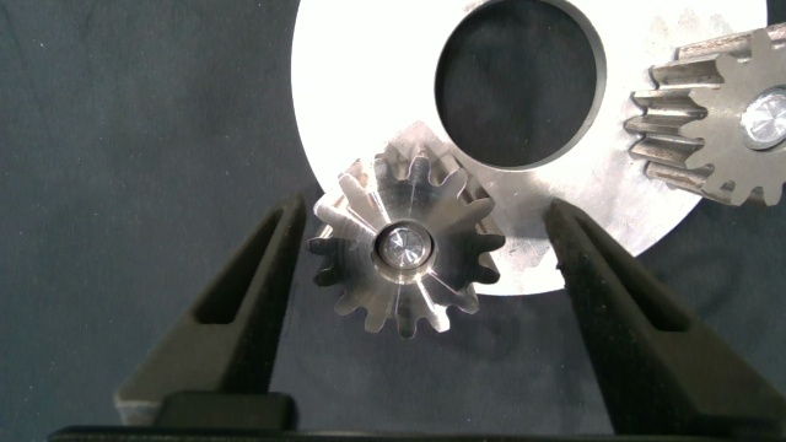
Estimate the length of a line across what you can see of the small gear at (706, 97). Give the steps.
True size ~ 4.2 cm
Endpoints: (706, 42), (706, 197)
Apparent size = 197 - 42 = 155 px
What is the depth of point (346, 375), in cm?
15.7
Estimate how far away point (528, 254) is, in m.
0.136
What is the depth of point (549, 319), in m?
0.148
